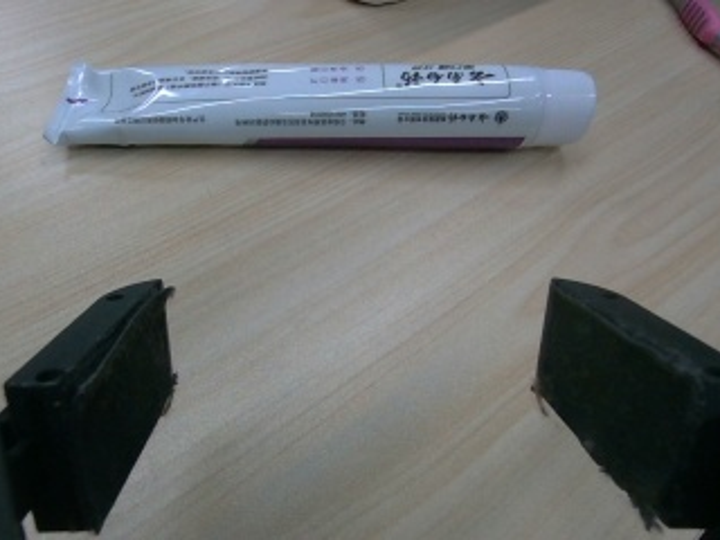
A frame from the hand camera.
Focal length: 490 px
- far object the white toothpaste tube at pixel (x=313, y=104) vs the point at (x=140, y=277): The white toothpaste tube at pixel (x=313, y=104).
- shallower of the point at (x=687, y=70) and the point at (x=532, y=138): The point at (x=532, y=138).
- the point at (x=655, y=509) camera depth: 7.2 cm.
